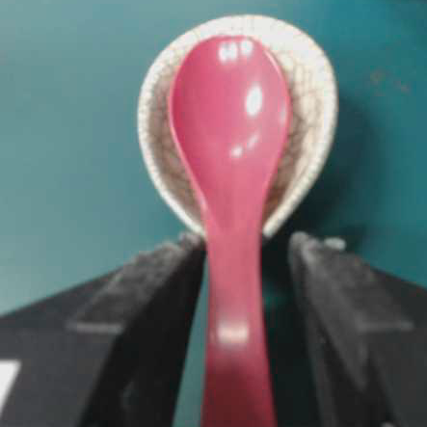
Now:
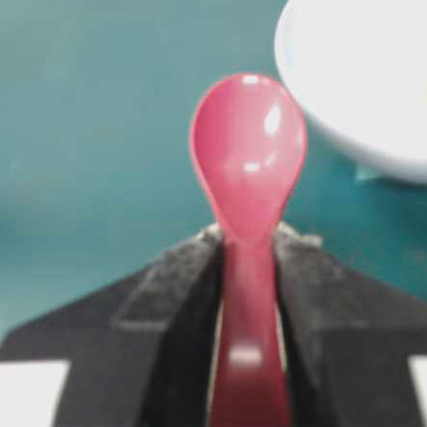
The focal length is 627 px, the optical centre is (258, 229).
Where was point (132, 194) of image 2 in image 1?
[91, 28]
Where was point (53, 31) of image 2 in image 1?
out of view
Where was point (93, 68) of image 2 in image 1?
out of view
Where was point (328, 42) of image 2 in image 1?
out of view
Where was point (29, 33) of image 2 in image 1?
out of view
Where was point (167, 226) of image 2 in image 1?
[137, 61]
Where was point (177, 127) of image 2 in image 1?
out of view
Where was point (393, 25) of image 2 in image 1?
out of view
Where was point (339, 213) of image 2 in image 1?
[356, 31]
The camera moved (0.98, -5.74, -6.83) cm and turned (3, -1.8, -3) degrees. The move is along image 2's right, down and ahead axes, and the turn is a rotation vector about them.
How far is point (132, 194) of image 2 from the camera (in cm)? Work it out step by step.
Same point in image 1: (91, 28)
Lens distortion: small
Corrected for the turn = (91, 28) rotated by (-3, 1.8, 3) degrees = (124, 57)
Shift in y = 57 - 194 = -137 px
Pixels from centre = 57 - 229 = -172 px
Depth = (focal length × move down - pixels from centre × move ahead) / shift = (627 × (-5.74) - (-172) × (-6.83)) / (-137) = (-3598.98 - 1174.76) / (-137) = -4773.74 / (-137) = 34.8 cm
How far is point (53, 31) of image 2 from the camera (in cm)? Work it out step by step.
Same point in image 1: out of view, so can't triangulate
Estimated depth ≈ 43.3 cm
